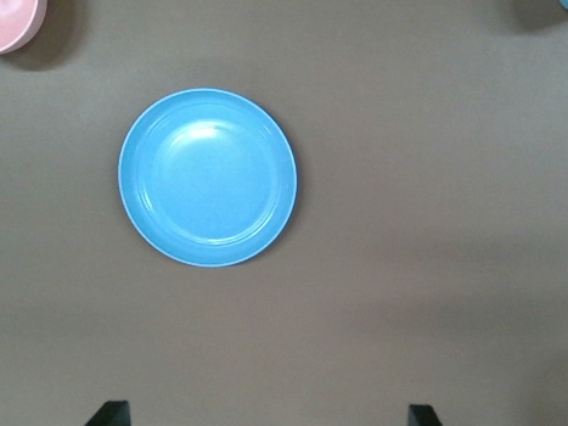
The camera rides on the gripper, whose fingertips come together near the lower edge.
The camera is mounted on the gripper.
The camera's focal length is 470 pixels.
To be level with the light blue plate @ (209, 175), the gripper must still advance 39 cm.
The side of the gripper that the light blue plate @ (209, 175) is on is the left.
